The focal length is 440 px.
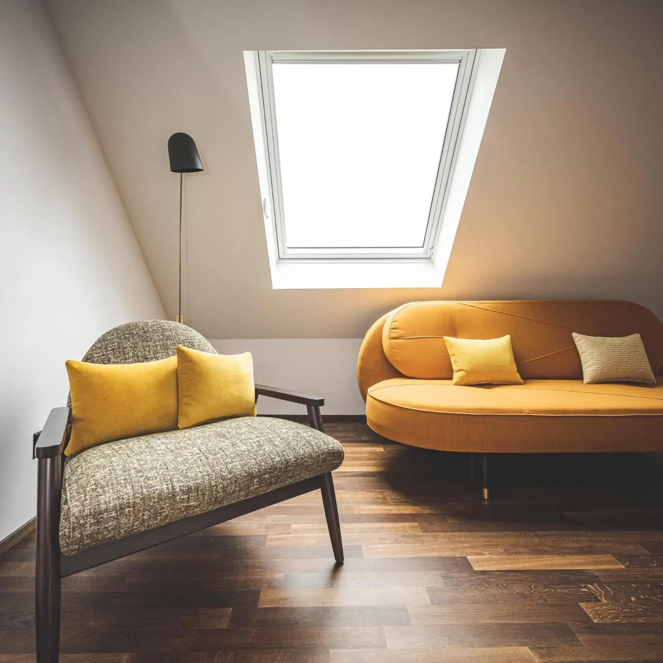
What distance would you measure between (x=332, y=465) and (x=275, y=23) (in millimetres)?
1834

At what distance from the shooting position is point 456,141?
2656mm

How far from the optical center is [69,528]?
1106mm

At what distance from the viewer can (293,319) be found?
10.4ft

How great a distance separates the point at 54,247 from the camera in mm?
1977

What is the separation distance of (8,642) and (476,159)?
2749 mm

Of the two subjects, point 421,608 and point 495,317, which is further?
point 495,317

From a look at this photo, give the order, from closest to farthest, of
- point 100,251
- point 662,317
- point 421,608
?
point 421,608
point 100,251
point 662,317

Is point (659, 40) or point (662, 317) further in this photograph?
point (662, 317)

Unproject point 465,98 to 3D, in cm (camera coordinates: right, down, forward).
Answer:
(76, -131, 249)

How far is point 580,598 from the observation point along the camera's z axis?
142cm

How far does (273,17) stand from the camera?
1870 mm

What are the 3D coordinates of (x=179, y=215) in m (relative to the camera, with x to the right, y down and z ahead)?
(-0.86, -0.66, 2.52)

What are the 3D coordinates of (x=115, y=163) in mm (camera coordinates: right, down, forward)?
(-1176, -914, 2404)

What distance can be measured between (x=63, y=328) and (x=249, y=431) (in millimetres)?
1104

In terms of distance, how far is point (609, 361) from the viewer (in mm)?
2584

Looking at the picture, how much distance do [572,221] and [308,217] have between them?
1671mm

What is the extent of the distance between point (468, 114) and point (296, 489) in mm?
2234

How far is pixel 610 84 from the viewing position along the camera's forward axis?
6.92 ft

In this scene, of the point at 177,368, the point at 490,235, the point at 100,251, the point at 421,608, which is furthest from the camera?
the point at 490,235

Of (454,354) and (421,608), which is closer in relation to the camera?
(421,608)

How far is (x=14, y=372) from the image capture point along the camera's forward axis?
1.72 m

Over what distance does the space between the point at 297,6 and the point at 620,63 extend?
149cm
